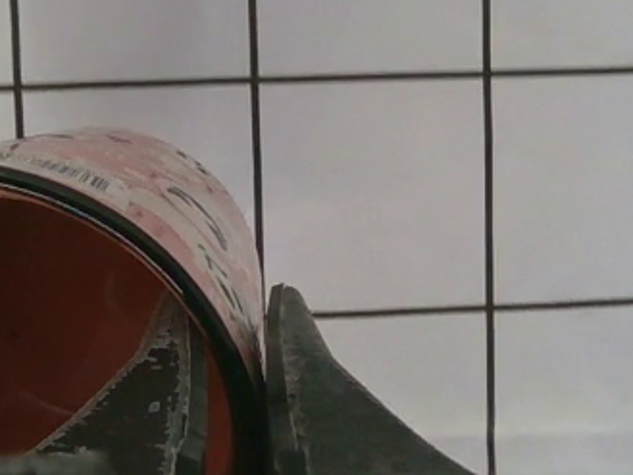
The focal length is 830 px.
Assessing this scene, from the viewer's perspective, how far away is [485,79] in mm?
298

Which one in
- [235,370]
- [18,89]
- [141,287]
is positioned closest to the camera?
[235,370]

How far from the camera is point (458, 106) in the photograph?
0.976 feet

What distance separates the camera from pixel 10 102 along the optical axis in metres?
0.28

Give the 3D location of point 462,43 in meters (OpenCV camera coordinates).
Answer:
(0.051, -0.069, 0.295)

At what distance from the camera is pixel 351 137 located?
29.4cm

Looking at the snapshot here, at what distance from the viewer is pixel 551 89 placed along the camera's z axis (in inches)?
11.85

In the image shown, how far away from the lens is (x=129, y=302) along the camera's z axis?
0.18 meters

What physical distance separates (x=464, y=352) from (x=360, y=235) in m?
0.06

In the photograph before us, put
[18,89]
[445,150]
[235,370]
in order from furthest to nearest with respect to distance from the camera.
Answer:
1. [445,150]
2. [18,89]
3. [235,370]

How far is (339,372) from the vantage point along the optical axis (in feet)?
0.34

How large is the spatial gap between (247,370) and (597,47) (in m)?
0.24

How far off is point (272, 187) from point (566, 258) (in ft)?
0.36

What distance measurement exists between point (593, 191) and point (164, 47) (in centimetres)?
16.2

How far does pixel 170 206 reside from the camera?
0.13 metres

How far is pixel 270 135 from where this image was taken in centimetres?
29.0

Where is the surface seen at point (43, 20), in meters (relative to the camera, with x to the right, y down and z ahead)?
(-0.094, -0.075, 0.276)

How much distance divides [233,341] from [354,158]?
19.2 centimetres

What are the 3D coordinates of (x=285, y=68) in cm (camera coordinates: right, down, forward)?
(-1.1, -5.9, 28.8)

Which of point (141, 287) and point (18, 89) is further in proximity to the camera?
point (18, 89)

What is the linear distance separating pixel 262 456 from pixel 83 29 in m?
0.22

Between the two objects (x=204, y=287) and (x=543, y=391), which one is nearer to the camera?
(x=204, y=287)

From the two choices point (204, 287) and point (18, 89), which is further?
point (18, 89)
